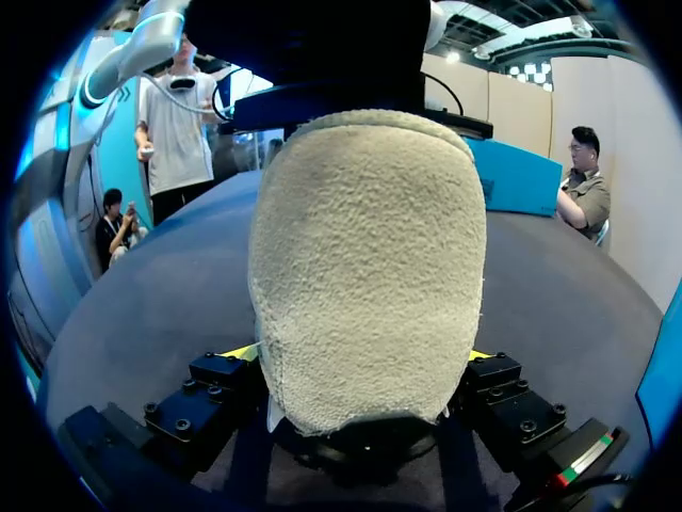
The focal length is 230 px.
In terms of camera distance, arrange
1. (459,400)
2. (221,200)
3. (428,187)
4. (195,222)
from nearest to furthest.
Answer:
(428,187) < (459,400) < (195,222) < (221,200)

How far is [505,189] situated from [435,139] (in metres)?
0.429

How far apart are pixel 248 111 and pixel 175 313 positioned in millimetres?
175

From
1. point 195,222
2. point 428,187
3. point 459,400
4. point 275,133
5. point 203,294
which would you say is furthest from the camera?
point 275,133

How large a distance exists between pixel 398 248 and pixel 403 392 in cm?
3.9

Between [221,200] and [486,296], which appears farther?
[221,200]

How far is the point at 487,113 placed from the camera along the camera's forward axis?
5.706ft

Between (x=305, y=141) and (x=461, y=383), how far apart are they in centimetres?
9.8

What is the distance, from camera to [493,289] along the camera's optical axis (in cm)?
18.2

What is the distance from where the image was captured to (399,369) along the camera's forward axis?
0.174ft

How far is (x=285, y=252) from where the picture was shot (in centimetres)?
5.4

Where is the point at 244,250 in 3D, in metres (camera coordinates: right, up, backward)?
(-0.132, 0.014, -0.243)

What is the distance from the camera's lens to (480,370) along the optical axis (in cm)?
6.6

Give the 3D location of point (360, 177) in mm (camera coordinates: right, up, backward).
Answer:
(1, 19, -49)

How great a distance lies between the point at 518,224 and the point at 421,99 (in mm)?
376

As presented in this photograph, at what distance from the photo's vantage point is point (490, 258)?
229 mm

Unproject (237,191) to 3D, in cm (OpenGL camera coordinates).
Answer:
(-31.6, 18.8, -51.5)

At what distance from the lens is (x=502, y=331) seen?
13.9cm

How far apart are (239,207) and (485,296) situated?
0.428 metres

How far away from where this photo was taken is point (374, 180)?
0.160 feet

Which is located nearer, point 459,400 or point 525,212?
point 459,400

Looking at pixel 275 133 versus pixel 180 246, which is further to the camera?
pixel 275 133

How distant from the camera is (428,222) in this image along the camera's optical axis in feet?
0.168
